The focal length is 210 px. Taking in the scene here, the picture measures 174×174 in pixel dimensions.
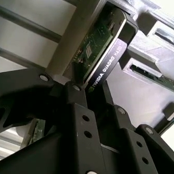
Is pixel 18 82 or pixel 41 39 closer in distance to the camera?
pixel 18 82

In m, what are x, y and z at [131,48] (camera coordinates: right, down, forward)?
(0.042, -0.037, 0.197)

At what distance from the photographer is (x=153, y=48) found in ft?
0.653

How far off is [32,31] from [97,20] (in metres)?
0.069

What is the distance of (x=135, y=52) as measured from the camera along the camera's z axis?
0.644 feet

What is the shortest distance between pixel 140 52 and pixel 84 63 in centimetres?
7.7

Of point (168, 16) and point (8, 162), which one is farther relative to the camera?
point (168, 16)

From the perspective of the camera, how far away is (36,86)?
10.1 cm

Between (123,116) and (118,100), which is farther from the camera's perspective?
(118,100)

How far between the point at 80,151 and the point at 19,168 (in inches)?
0.79

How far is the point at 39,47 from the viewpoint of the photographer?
7.97 inches

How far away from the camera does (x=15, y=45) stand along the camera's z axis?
0.200 meters

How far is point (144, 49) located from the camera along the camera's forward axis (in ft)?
0.653

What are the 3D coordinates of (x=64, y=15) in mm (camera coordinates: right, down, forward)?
(-20, -65, 188)

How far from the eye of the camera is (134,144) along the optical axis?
3.57 inches

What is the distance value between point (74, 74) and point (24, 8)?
0.087 metres

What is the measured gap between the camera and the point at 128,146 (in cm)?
8.9
